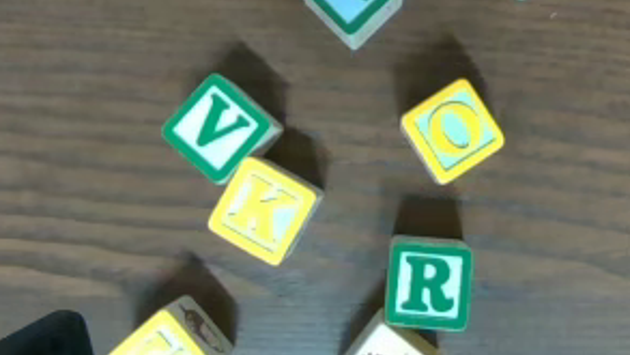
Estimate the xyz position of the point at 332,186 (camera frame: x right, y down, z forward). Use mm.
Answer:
(8, 3, 289)

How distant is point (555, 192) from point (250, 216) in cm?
12.3

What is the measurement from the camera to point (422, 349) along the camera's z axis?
0.860 feet

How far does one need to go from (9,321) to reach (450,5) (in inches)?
8.54

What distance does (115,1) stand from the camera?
0.298m

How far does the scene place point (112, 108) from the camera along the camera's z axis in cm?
29.8

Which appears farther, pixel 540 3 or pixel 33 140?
pixel 33 140

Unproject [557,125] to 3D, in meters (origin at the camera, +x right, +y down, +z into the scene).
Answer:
(0.101, -0.021, 0.278)

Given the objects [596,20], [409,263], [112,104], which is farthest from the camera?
[112,104]

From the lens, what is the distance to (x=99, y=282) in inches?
11.76

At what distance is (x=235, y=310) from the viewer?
0.961ft

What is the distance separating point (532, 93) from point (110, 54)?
17.4cm

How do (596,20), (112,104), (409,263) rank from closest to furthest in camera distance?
(409,263)
(596,20)
(112,104)

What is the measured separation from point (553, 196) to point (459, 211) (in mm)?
40

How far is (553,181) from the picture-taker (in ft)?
0.914

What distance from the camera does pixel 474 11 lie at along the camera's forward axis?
0.925 feet

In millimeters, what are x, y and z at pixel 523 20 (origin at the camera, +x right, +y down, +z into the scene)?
(87, -65, 280)

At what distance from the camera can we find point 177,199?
295mm

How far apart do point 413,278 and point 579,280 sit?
0.247ft

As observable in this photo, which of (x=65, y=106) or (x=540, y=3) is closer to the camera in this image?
(x=540, y=3)

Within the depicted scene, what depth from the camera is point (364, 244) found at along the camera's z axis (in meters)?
0.287

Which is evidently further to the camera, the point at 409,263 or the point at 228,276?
the point at 228,276

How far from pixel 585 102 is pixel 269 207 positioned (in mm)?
135
